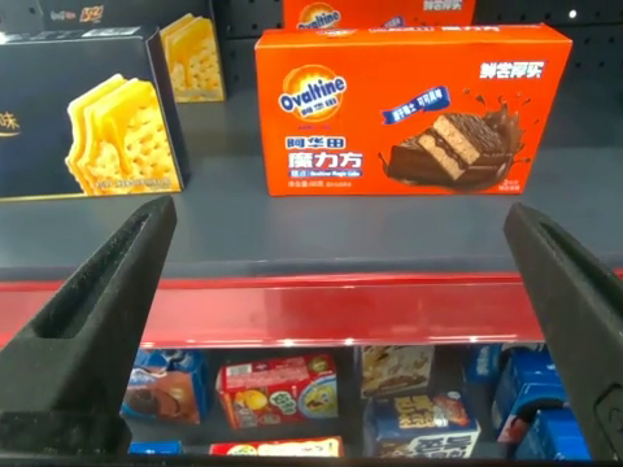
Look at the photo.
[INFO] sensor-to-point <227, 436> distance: 58.3 centimeters.
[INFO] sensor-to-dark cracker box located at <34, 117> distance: 25.9 centimeters.
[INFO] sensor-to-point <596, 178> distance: 30.4 centimeters.
